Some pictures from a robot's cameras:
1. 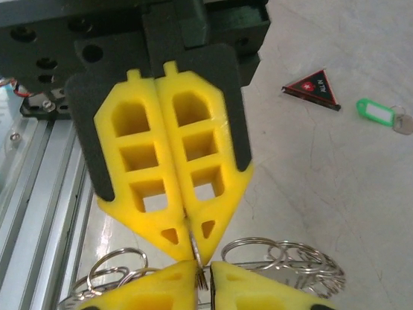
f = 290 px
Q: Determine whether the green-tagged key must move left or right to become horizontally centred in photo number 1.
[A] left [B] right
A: [A]
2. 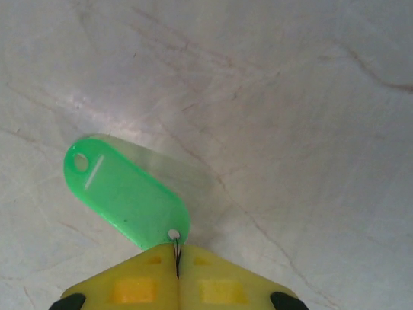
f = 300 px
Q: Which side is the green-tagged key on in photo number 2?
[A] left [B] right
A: [A]
